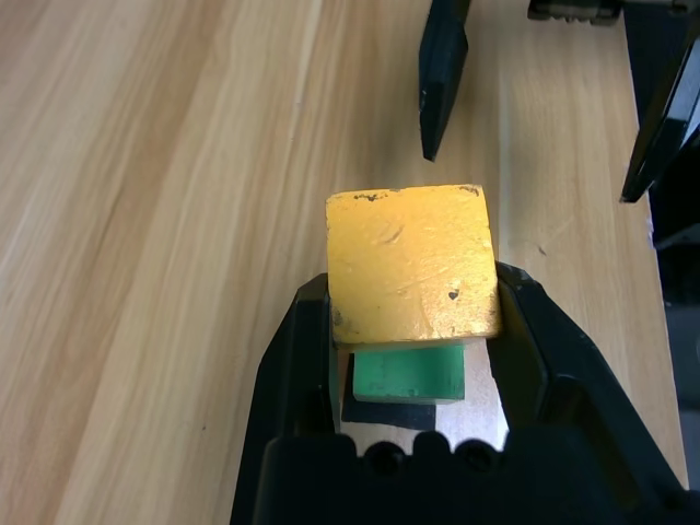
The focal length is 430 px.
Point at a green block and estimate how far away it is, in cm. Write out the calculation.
Location: (417, 376)
Edges: (354, 377), (463, 373)
Apparent size = sqrt((463 - 354)**2 + (377 - 373)**2) = 109 px
Actual size ~ 4.2 cm
Depth = focal length * actual size / apparent size = 430 * 4.2 / 109 = 16.6 cm
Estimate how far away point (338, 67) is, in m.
0.31
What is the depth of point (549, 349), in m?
0.09
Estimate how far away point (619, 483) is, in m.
0.07
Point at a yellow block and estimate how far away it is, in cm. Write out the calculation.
Location: (411, 267)
Edges: (329, 272), (493, 262)
Apparent size = sqrt((493 - 329)**2 + (272 - 262)**2) = 164 px
Actual size ~ 4.2 cm
Depth = focal length * actual size / apparent size = 430 * 4.2 / 164 = 11.0 cm
